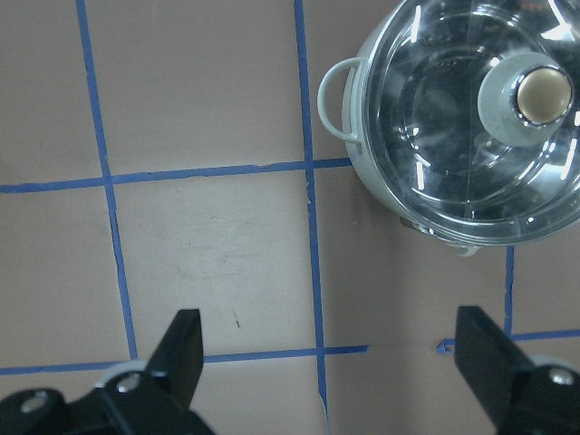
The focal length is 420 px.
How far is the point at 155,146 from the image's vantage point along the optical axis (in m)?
0.491

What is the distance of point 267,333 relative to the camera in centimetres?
53.6

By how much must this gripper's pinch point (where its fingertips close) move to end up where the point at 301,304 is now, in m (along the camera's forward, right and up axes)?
(0.369, -0.006, -0.071)

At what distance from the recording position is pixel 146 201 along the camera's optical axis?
503 millimetres

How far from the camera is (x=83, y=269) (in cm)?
51.9

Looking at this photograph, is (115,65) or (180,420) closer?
(180,420)

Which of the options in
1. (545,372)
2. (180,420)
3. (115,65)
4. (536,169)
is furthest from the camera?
(115,65)

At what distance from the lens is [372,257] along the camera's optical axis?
20.37 inches

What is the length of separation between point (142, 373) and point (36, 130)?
0.483 m

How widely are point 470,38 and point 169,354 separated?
0.425 m

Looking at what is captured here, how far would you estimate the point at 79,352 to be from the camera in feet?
1.772

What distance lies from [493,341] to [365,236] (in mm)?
395

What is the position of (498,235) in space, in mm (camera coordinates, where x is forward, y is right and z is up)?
(382, 182, -17)

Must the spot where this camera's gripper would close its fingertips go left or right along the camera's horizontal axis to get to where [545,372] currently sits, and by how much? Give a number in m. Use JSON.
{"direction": "right", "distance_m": 0.049}

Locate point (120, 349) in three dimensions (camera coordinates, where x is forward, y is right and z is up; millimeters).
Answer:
(540, -225, -170)

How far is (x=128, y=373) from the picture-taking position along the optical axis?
10.1 cm

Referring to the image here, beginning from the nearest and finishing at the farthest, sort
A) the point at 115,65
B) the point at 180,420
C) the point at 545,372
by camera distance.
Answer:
the point at 180,420
the point at 545,372
the point at 115,65

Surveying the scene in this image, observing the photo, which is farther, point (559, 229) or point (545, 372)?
point (559, 229)

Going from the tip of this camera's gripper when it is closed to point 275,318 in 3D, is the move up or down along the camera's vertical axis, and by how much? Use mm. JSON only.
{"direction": "down", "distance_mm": 90}

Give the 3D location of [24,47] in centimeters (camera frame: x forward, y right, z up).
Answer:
(46.9, -30.3, 18.8)

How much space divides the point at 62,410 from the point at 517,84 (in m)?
0.327

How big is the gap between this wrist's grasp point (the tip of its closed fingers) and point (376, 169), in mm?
233

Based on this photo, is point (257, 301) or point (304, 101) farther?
point (257, 301)

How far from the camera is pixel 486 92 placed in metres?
0.325

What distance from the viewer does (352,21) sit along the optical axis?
46.5 cm

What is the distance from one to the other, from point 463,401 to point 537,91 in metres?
0.421

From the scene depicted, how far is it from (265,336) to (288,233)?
0.138m
